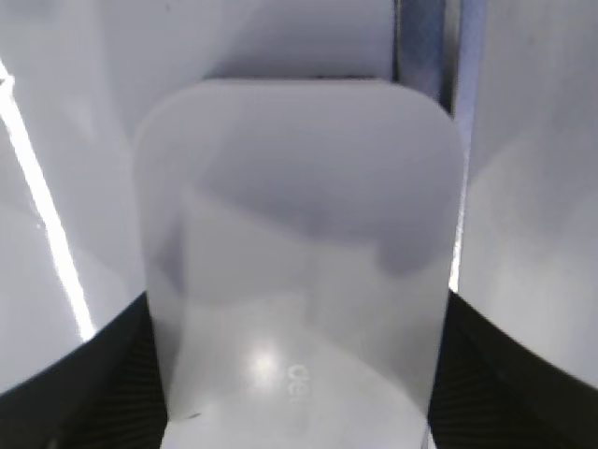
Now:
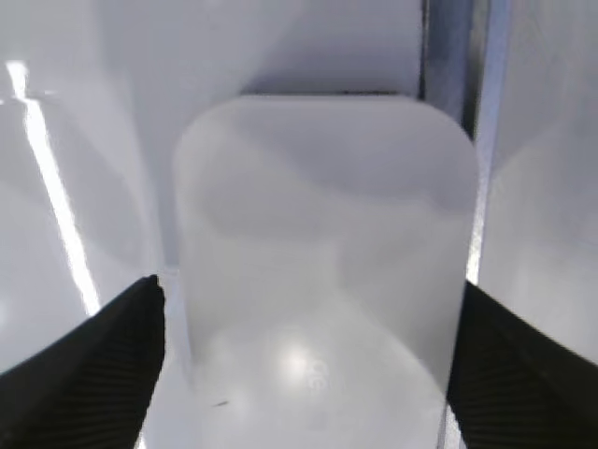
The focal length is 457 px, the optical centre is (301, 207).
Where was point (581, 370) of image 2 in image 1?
on the gripper
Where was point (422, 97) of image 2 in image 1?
[397, 81]
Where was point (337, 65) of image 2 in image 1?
[307, 48]
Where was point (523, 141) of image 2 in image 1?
[501, 127]
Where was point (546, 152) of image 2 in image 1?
[524, 138]
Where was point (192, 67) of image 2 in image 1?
[153, 52]
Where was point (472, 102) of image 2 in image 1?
[448, 86]
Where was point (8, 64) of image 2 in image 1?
out of view
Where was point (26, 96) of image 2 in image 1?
out of view
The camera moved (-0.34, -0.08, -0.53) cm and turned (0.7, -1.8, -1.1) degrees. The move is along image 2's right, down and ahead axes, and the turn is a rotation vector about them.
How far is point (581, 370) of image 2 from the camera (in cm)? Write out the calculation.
In image 1: it moves with the camera, so can't triangulate
Depth ≈ 7.5 cm
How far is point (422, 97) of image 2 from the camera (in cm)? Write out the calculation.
In image 1: (397, 81)
Lens distortion: small
With the camera's turn undone = (397, 81) rotated by (-0.7, 1.8, 1.1) degrees = (414, 88)
Disparity in y = 88 - 97 = -9 px, too small to triangulate
Depth ≈ 11.4 cm
